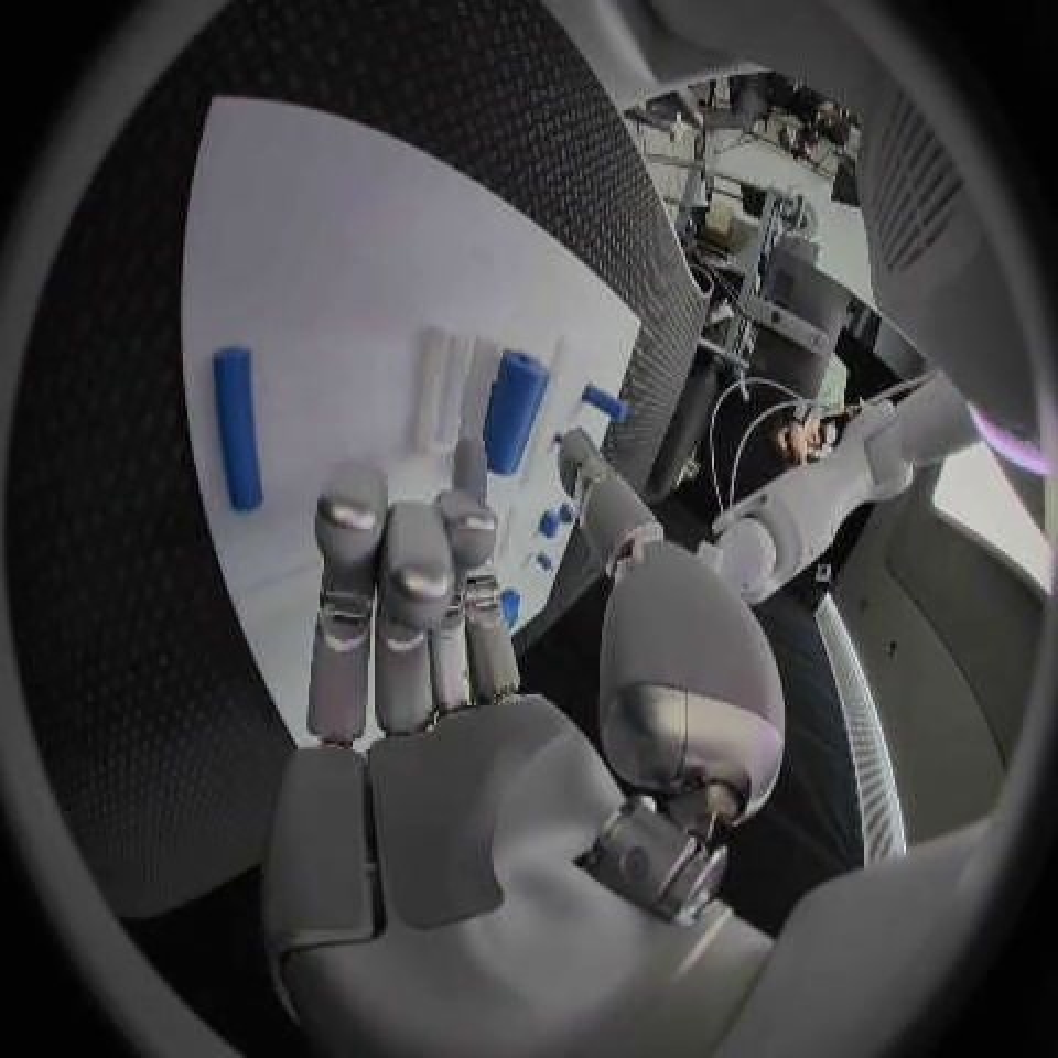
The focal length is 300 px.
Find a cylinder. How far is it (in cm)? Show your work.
Position in the image: (512, 406)
Endpoints: (488, 407), (534, 421)
Span in the image = √((534 - 488)² + (421 - 407)²) = 48 px
Actual span ≈ 2.8 cm
Distance from the camera = focal length × actual span / span in the image = 300 × 2.8 / 48 = 17.5 cm
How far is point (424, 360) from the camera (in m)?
0.14
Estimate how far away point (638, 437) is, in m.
0.50
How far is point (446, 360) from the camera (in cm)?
15.0
